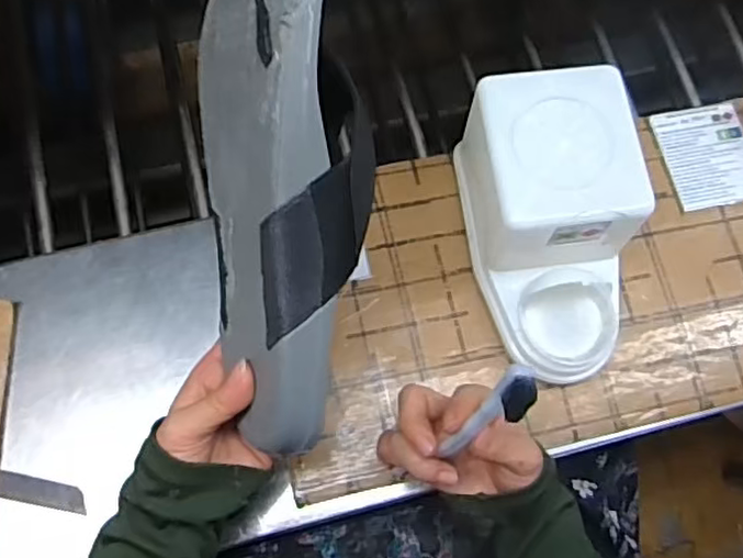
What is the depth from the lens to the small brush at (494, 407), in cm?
35.4
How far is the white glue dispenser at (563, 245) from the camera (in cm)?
46.6
